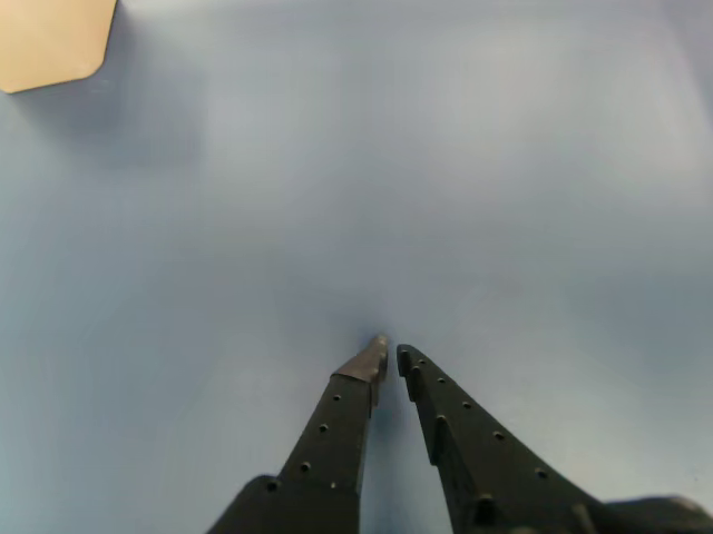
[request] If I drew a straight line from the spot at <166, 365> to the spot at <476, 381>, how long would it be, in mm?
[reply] approx. 144 mm
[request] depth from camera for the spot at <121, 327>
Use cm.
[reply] approx. 13.9 cm
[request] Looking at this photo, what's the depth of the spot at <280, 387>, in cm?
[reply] approx. 12.6 cm
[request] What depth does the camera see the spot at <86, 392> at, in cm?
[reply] approx. 13.4 cm
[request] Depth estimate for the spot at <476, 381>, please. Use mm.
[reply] approx. 120 mm
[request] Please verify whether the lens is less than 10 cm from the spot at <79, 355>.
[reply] no
